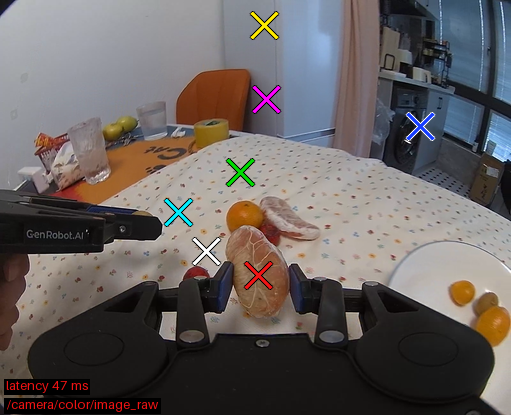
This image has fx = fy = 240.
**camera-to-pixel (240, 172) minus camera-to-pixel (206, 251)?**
147 millimetres

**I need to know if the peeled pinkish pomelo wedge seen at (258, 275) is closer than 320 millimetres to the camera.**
yes

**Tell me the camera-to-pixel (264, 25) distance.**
768 millimetres

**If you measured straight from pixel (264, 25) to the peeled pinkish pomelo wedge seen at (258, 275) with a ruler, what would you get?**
1029 millimetres

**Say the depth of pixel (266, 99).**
948 millimetres

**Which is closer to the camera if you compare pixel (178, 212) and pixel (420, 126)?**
pixel (178, 212)

